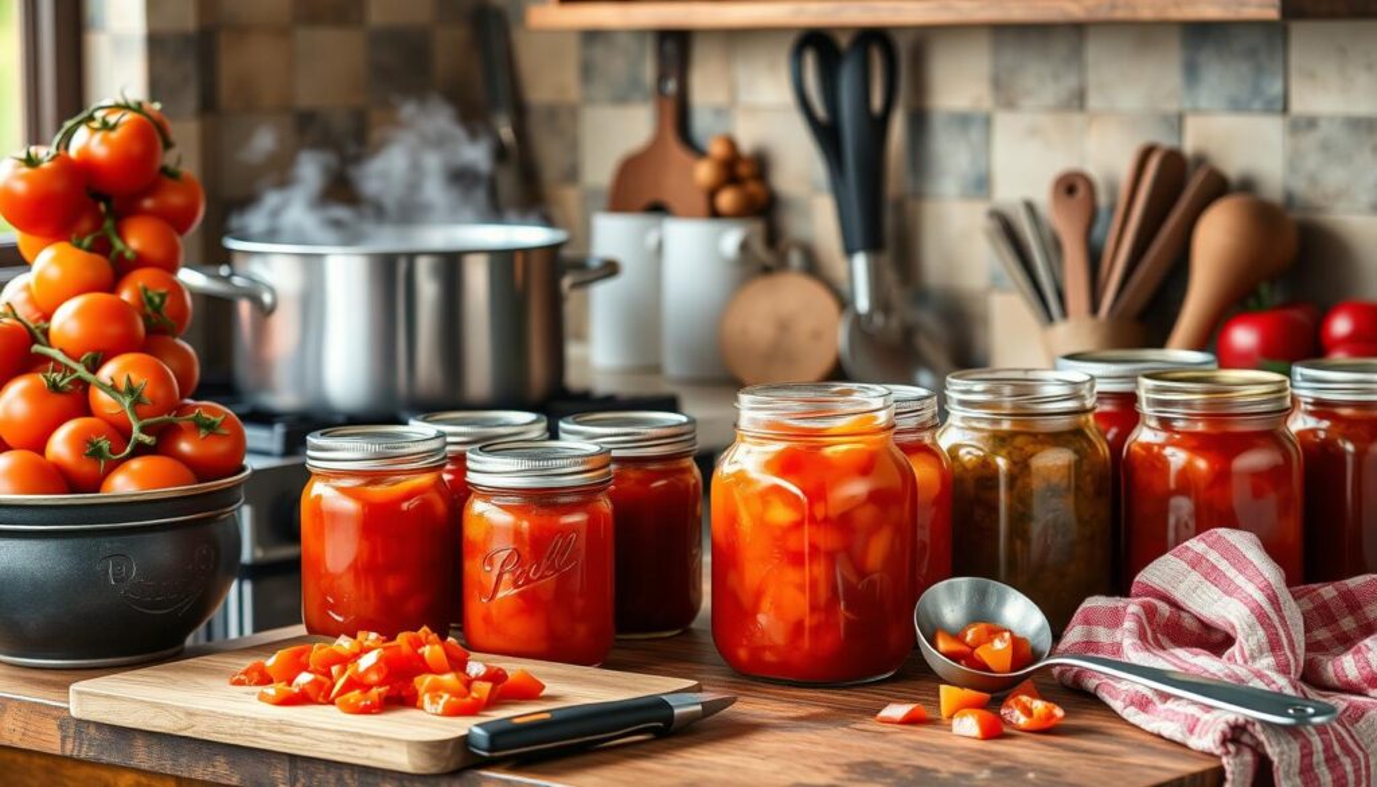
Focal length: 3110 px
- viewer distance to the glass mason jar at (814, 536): 1.67 m
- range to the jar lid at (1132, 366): 1.87 m
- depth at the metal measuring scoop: 1.70 m
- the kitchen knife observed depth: 1.56 m
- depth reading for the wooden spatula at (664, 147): 3.10 m
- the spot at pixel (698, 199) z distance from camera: 3.06 m
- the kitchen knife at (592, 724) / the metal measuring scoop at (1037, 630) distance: 0.28 m
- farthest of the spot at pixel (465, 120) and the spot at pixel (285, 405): the spot at pixel (465, 120)
